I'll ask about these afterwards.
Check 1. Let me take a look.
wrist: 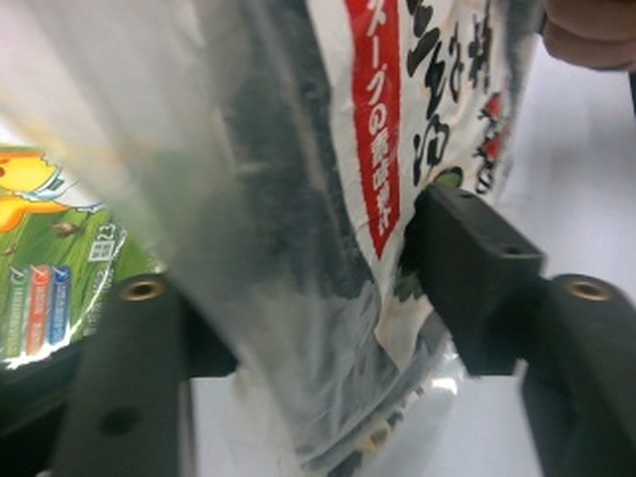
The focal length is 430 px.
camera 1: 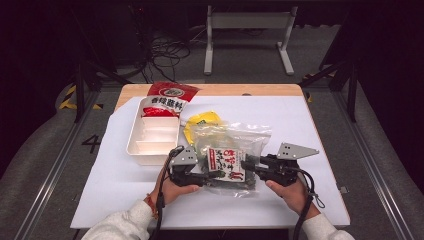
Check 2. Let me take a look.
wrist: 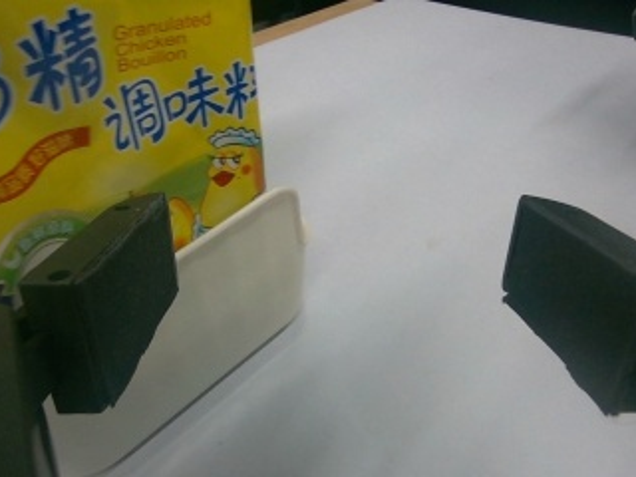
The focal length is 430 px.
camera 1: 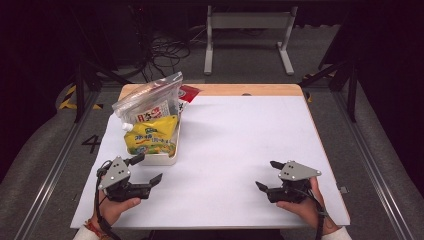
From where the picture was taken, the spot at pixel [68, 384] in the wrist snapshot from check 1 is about 68 millimetres away.
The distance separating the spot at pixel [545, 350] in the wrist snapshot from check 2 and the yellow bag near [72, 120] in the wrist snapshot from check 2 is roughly 211 millimetres.
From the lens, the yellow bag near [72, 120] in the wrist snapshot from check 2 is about 118 millimetres away.
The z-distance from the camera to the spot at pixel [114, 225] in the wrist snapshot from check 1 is 165 millimetres.
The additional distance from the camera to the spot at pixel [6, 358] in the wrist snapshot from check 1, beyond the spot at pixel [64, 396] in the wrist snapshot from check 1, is 68 millimetres.
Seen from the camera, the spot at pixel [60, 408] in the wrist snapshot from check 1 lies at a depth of 63 millimetres.
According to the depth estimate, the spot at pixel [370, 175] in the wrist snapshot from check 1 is 78 millimetres from the camera.
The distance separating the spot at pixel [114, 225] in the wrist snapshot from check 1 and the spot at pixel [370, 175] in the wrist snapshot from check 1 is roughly 124 millimetres.
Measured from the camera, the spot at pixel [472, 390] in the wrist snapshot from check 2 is 188 millimetres away.
